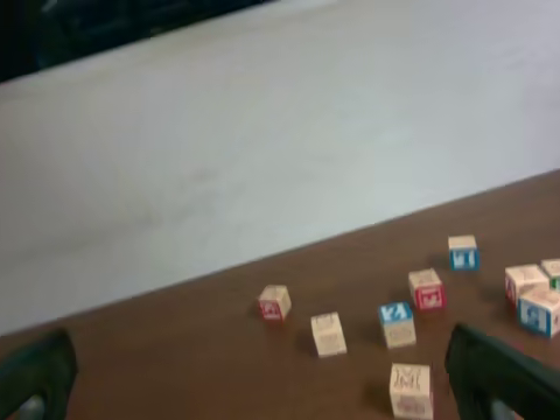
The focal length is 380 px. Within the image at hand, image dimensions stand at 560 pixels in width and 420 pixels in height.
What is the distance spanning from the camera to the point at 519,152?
671 millimetres

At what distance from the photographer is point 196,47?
54.3cm

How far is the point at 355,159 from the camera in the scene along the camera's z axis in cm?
63.0

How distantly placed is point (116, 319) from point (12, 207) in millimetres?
240

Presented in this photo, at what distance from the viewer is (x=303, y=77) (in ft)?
1.895

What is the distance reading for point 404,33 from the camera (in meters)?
0.579

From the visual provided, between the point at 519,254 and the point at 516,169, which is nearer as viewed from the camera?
the point at 519,254

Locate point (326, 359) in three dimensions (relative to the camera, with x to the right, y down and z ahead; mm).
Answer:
(48, 158, 401)

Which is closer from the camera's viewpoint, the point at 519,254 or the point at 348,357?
the point at 348,357

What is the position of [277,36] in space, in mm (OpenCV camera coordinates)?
(-5, -254, 554)

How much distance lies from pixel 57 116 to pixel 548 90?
782 millimetres

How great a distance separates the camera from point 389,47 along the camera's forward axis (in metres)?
0.582

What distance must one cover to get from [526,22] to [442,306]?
47.7cm

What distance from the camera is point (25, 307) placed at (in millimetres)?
627

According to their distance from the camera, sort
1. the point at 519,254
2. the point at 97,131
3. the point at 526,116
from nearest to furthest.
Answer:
the point at 519,254 → the point at 97,131 → the point at 526,116

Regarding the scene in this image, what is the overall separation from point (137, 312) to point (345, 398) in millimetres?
381

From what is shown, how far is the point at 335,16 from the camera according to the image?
1.829 feet

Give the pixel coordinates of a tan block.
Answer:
(411,391)
